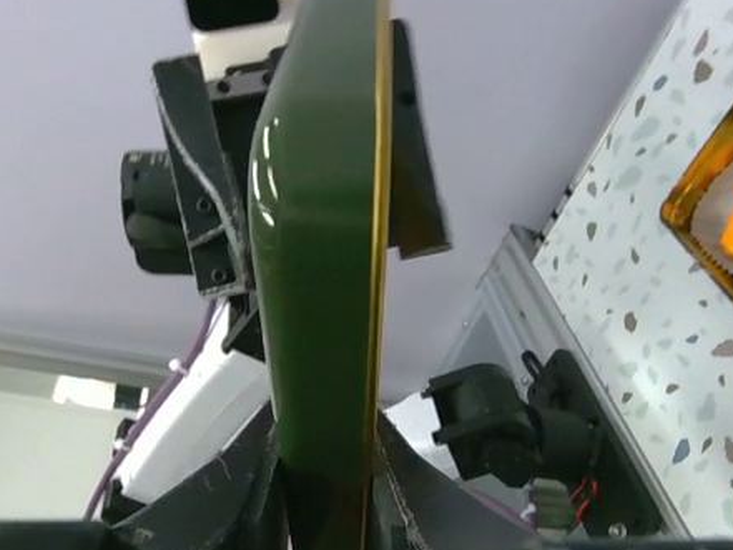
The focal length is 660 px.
**Question:** Could you check which is nearer to the camera, the spot at [47, 411] or the spot at [511, 58]?
**Answer:** spot at [511, 58]

**Question:** What distance separates the spot at [511, 464] from the camera? In cm, please.
**Answer:** 51.1

**Question:** Tell me which of the spot at [624, 288] and the spot at [122, 233] is more distant from the lens.
**Answer:** spot at [122, 233]

**Question:** distance camera the spot at [511, 268]
In cm, please.
**Answer:** 77.1

**Question:** Depth of the spot at [599, 401] from the viewer? In cm, please.
**Answer:** 57.9

**Question:** how far is it the spot at [511, 464] to the spot at [624, 288]
In cm, please.
**Answer:** 19.4

